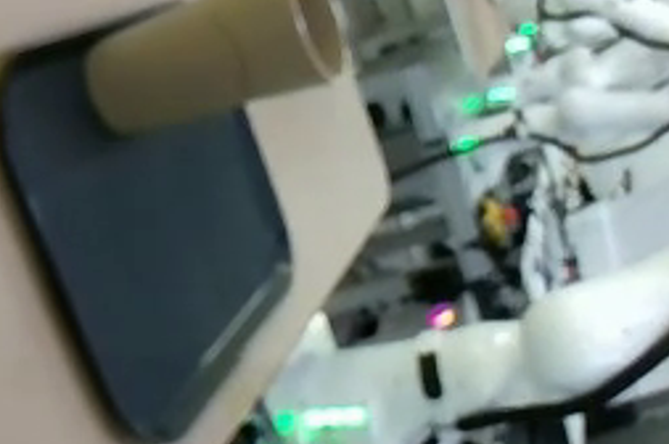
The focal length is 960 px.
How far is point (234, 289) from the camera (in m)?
0.748
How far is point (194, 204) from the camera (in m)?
0.721
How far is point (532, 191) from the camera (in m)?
2.762
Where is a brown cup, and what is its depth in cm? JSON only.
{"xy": [260, 35], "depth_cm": 56.9}
